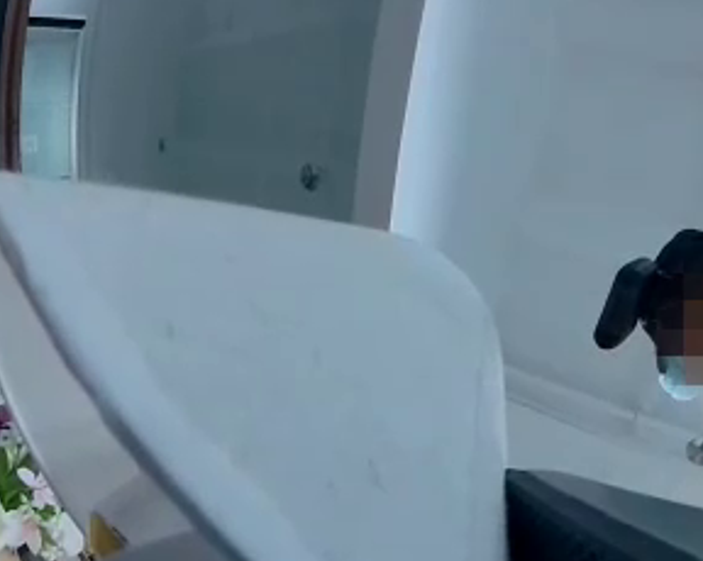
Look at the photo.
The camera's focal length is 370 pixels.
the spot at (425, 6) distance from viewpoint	1.1 meters
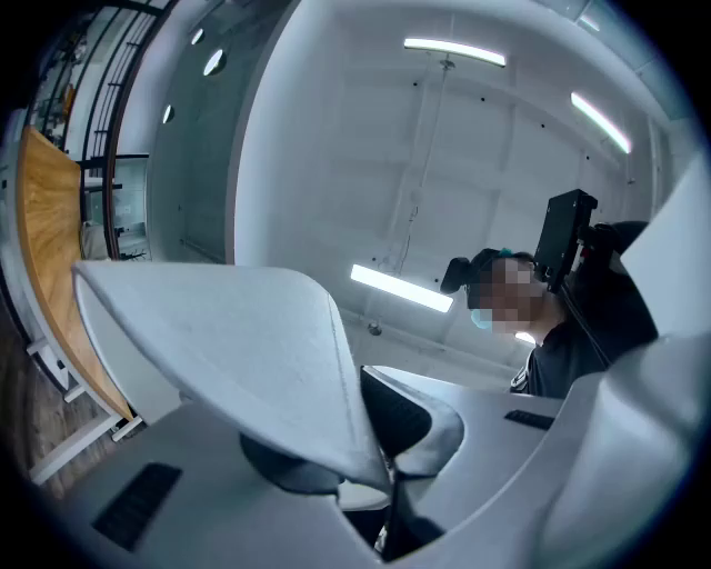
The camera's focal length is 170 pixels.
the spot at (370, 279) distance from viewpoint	1.8 meters
